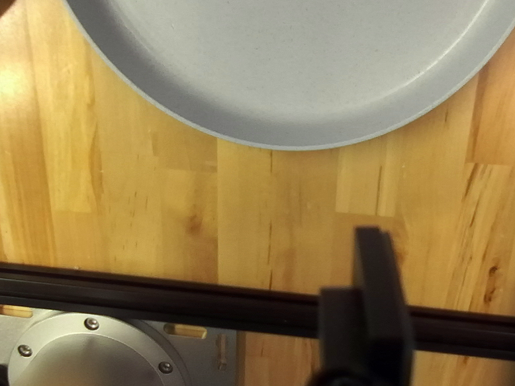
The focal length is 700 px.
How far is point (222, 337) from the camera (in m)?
0.459
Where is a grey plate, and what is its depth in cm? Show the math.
Location: (303, 32)
Opposite edges: (83, 31), (511, 31)
Apparent size = 511 - 83 = 428 px
Physical size ≈ 21.5 cm
Distance = focal length * physical size / apparent size = 700 * 21.5 / 428 = 35.2 cm
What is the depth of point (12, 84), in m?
0.403
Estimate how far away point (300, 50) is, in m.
0.372
